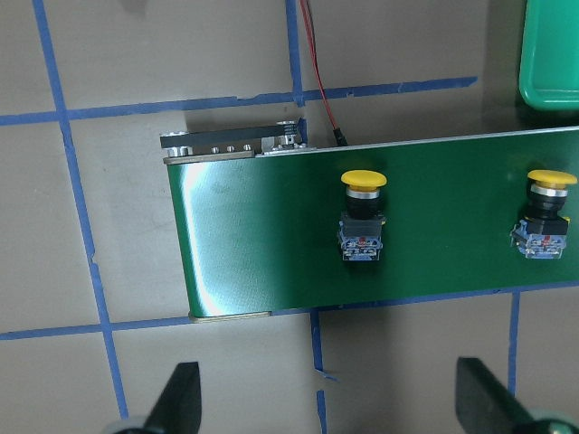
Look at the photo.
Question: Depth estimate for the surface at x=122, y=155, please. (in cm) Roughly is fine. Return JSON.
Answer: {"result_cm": 43}

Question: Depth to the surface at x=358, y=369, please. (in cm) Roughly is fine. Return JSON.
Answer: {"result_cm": 51}

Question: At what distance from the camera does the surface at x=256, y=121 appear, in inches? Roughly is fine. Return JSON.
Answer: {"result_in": 17}

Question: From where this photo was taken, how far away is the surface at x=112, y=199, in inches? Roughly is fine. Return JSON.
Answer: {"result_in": 17}

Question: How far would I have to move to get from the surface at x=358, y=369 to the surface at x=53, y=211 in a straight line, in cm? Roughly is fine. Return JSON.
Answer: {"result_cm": 39}

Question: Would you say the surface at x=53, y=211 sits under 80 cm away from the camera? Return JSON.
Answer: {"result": true}

